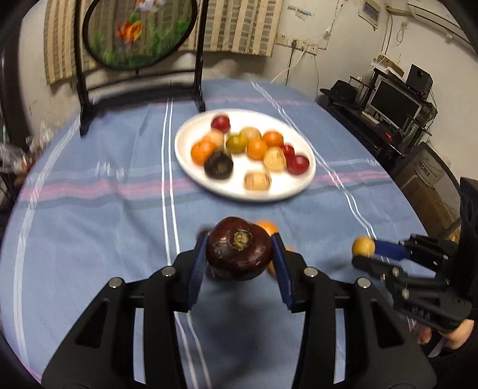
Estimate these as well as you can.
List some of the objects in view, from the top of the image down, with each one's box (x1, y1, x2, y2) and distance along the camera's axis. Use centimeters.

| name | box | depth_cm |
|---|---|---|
| white oval plate | [174, 109, 316, 202] | 29.7 |
| orange fruit | [262, 130, 284, 147] | 33.8 |
| green fruit | [226, 134, 248, 154] | 31.2 |
| orange fruit | [246, 139, 268, 160] | 31.0 |
| orange fruit | [191, 139, 217, 166] | 27.4 |
| orange fruit | [255, 220, 278, 236] | 21.6 |

